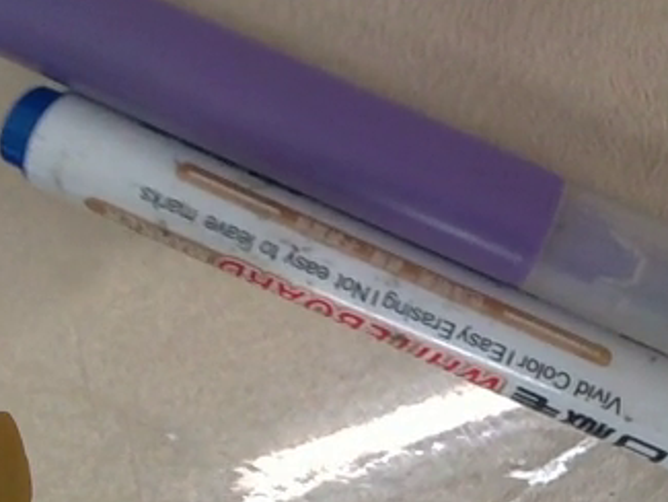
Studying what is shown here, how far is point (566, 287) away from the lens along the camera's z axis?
0.096m

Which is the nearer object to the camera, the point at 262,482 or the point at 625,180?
the point at 625,180

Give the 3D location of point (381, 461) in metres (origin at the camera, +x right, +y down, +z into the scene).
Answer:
(0.008, 0.032, 0.127)

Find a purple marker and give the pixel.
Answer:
(229, 114)

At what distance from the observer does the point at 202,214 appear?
0.106 m

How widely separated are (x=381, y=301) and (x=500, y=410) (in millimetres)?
29

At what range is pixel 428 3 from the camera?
9.9cm

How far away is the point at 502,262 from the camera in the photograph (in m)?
0.095

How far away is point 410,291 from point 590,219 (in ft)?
0.079

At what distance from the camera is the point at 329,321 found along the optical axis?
0.121 m

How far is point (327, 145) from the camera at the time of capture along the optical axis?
0.316 ft

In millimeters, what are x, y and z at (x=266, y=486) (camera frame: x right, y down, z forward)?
(-10, 37, 135)

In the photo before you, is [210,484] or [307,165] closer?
[307,165]

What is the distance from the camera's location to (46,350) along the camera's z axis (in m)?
0.139

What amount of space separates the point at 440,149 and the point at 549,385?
0.105 ft

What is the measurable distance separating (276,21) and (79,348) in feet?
0.208

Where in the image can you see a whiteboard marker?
(373, 313)

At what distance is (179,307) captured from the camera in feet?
0.419
